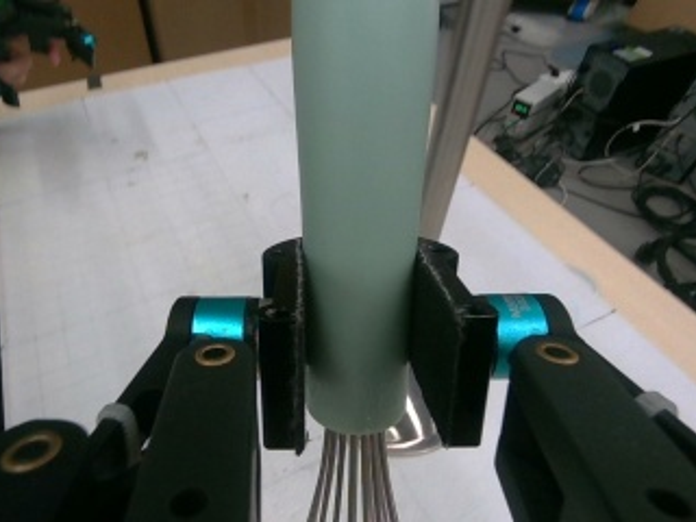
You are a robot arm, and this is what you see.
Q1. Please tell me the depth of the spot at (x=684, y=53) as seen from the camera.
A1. 153.6 centimeters.

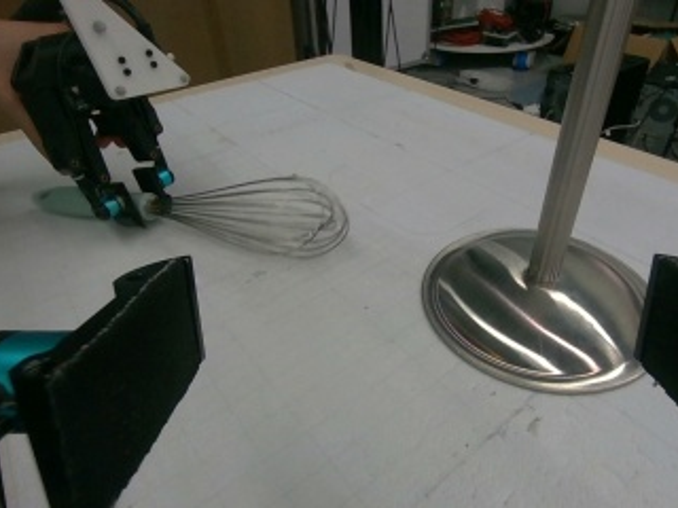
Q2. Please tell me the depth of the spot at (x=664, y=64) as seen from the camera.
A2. 159.2 centimeters.

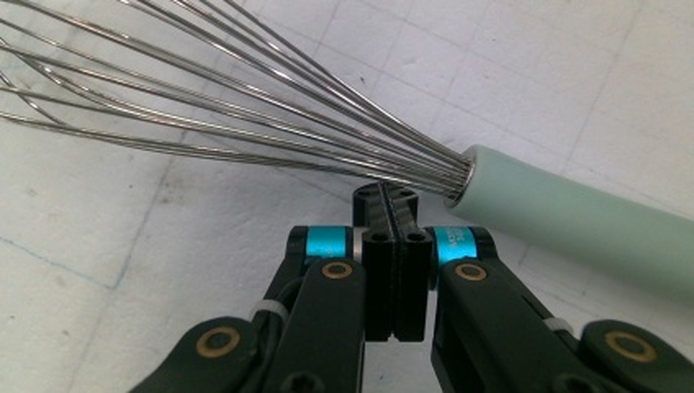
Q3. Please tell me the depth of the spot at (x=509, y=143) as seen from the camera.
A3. 12.1 centimeters.

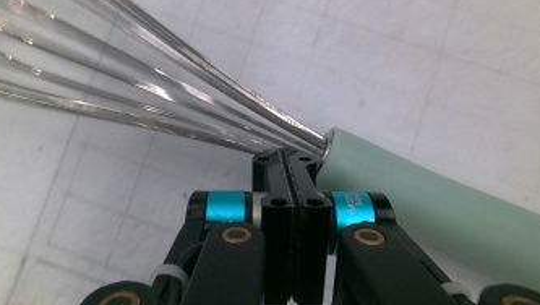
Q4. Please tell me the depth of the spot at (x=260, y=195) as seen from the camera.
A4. 8.2 centimeters.

